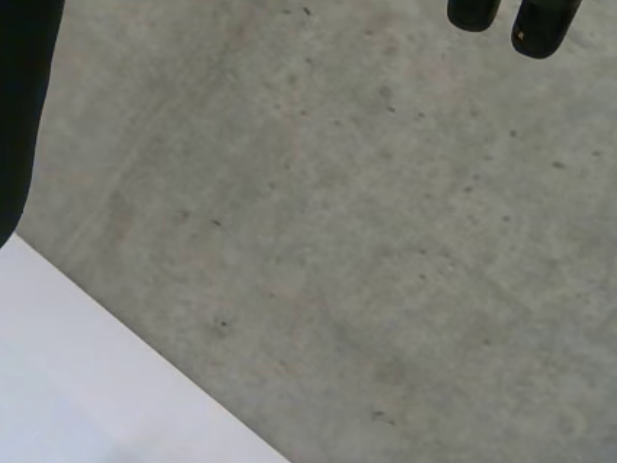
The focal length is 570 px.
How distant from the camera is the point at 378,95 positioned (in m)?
0.63

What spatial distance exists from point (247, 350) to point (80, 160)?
30.6 centimetres

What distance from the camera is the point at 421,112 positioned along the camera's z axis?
0.62 metres

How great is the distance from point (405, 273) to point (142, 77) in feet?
1.25

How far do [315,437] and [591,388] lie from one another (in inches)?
12.01

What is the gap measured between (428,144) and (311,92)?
0.14 m

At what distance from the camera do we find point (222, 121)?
657mm

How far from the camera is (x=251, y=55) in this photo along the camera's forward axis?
0.65m

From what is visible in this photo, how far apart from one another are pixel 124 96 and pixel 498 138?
0.43 meters

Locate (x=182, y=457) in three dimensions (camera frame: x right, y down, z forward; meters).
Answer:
(-0.122, 0.217, 0.565)

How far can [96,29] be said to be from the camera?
0.67 metres

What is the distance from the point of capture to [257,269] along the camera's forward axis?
667mm

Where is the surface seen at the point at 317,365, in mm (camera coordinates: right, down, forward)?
(10, 151, 667)

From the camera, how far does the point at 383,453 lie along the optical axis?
26.23 inches

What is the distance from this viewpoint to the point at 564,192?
1.997 ft

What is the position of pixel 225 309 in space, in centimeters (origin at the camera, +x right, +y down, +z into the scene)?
(-9.7, 9.1, 67.7)

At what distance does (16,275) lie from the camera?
628 mm

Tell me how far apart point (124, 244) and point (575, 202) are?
51.3cm
